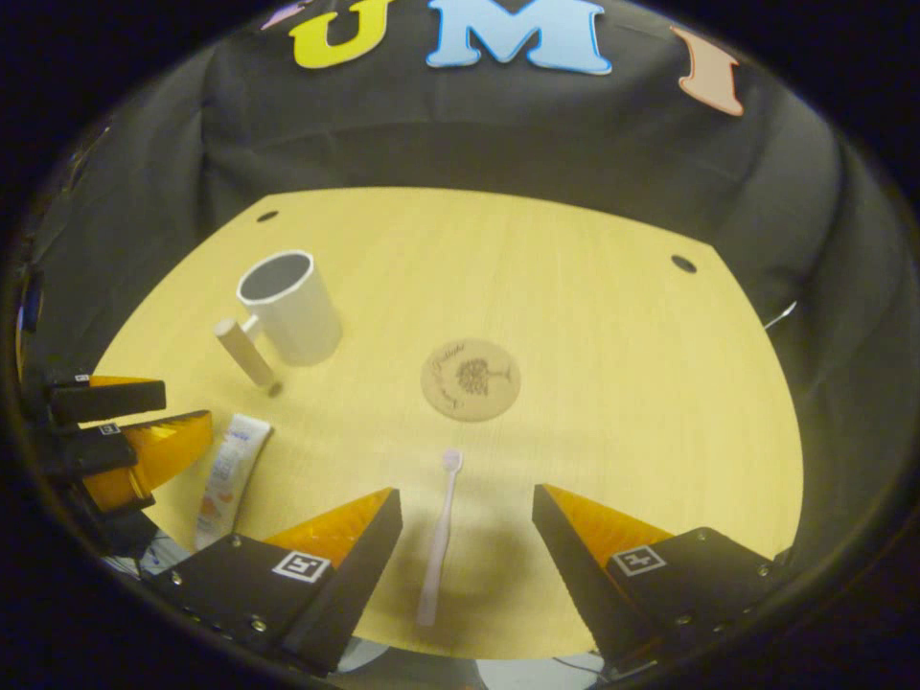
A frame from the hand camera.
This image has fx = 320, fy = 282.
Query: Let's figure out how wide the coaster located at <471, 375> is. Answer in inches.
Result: approx. 3.8 in
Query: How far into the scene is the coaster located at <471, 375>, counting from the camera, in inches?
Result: approx. 12.1 in
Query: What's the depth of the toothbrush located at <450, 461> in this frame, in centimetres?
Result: approx. 25.1 cm
